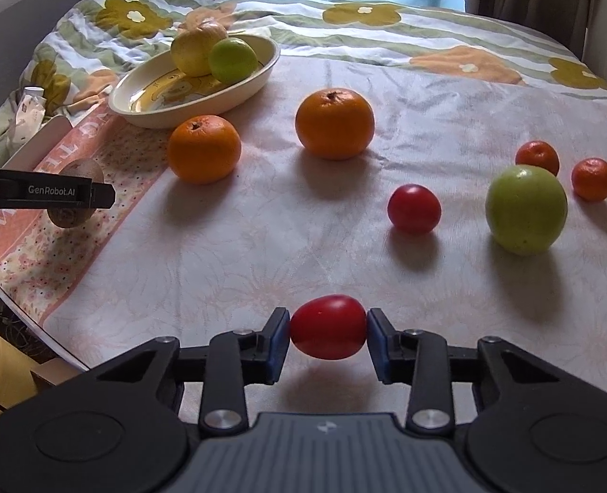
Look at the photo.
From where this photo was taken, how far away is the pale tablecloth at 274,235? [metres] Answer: It's about 0.227 metres away.
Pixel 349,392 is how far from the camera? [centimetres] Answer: I'd estimate 16.1 centimetres.
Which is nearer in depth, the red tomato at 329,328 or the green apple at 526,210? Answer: The red tomato is nearer.
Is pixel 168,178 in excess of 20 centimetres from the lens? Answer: yes
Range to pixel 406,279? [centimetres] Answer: The depth is 19.7 centimetres.
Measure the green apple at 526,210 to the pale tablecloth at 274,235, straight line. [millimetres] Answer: About 155 millimetres apart.
